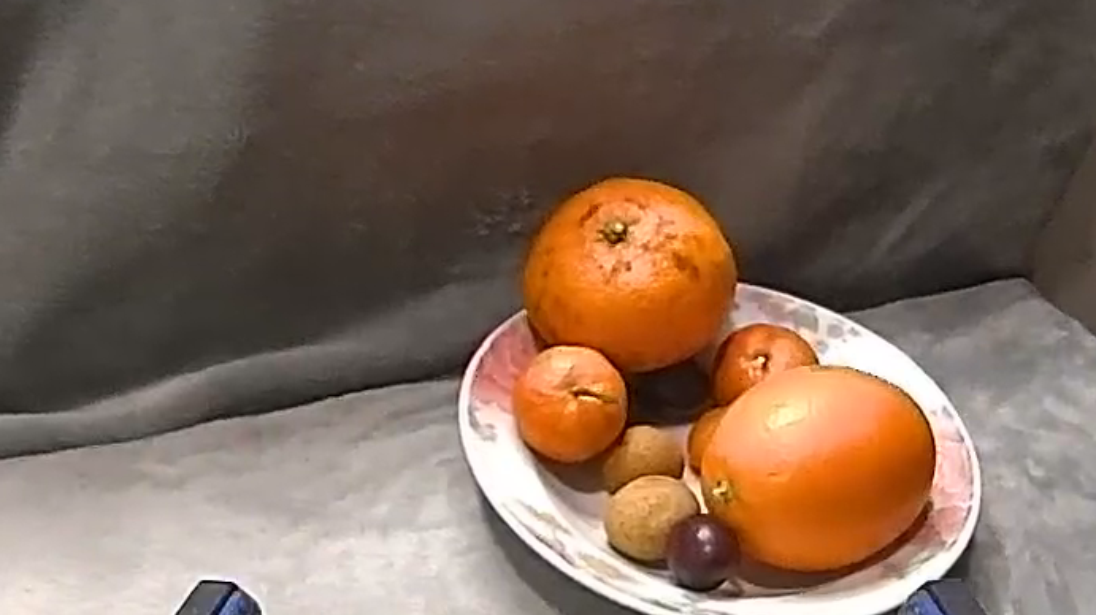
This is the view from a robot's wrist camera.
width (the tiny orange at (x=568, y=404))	3.7 centimeters.
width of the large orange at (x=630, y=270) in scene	7.1 centimeters.
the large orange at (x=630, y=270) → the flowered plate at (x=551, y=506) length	8.1 centimeters.
